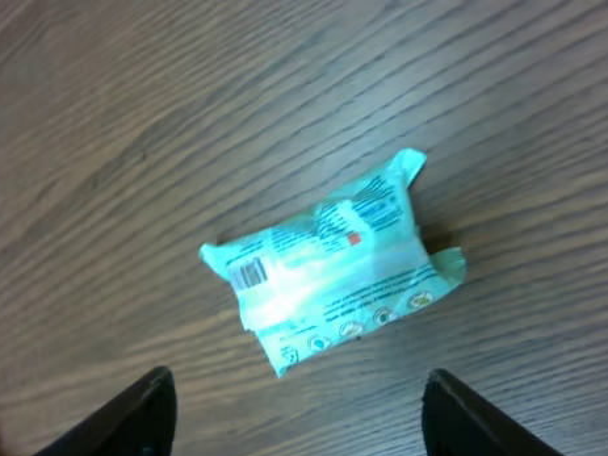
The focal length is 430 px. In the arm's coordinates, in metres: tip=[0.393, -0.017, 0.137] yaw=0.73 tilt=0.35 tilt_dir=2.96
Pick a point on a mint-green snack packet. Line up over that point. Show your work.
Mint-green snack packet: at (331, 273)
Spot straight below the gripper: (348, 273)
Gap right in the picture ≈ -0.008 m
Gap up in the picture ≈ -0.001 m
Picture right, in the arm's axes = (cos(yaw), sin(yaw)) = (cos(0.73), sin(0.73)) = (0.745, 0.667)
Picture up, in the arm's axes = (-sin(yaw), cos(yaw)) = (-0.667, 0.745)
Move = gap right × picture right + gap up × picture up = -0.008 × (0.745, 0.667) + (-0.001) × (-0.667, 0.745) = (-0.005, -0.006) m
New position = tip + move = (0.393, -0.017) + (-0.005, -0.006) = (0.388, -0.023) m
Distance to move = √((-0.005)² + (-0.006)²) = 0.008 m
Lined up already (within 0.02 m)? 0.008 < 0.02, so yes
